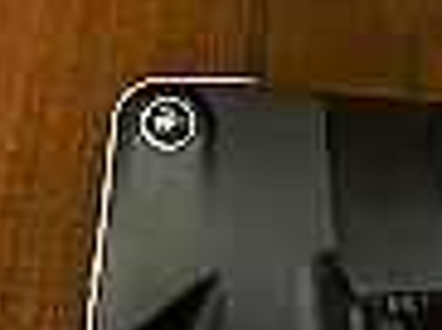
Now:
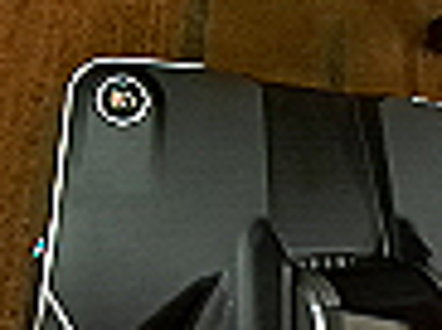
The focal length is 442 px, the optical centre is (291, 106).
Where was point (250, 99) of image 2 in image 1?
[310, 115]
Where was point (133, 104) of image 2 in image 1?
[180, 127]
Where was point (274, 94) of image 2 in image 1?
[338, 108]
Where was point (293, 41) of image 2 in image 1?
[362, 48]
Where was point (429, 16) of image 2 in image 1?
out of view
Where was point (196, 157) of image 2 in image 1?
[249, 183]
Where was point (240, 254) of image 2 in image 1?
[302, 294]
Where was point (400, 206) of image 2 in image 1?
out of view
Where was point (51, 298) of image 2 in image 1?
out of view
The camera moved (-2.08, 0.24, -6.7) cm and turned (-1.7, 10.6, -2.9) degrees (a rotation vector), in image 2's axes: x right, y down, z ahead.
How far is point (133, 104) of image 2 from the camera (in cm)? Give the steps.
In image 1: (180, 127)
Lens distortion: small
Without the rotation = (180, 127) rotated by (1.7, -10.6, 2.9) degrees = (87, 107)
Parallax in x = 87 - 133 = -46 px
Pixels from centre = 87 - 291 = -204 px
Depth = (focal length · move right - pixels from centre · move ahead) / parallax = (442 · (-2.08) - (-204) · (-6.7)) / (-46) = (-919.36 - 1366.8) / (-46) = -2286.16 / (-46) = 49.7 cm
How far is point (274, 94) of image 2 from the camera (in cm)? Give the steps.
In image 1: (338, 108)
Lens distortion: small
Without the rotation = (338, 108) rotated by (1.7, -10.6, 2.9) degrees = (256, 95)
Parallax in x = 256 - 274 = -18 px
Pixels from centre = 256 - 291 = -35 px
Depth = (focal length · move right - pixels from centre · move ahead) / parallax = (442 · (-2.08) - (-35) · (-6.7)) / (-18) = (-919.36 - 234.5) / (-18) = -1153.86 / (-18) = 64.1 cm
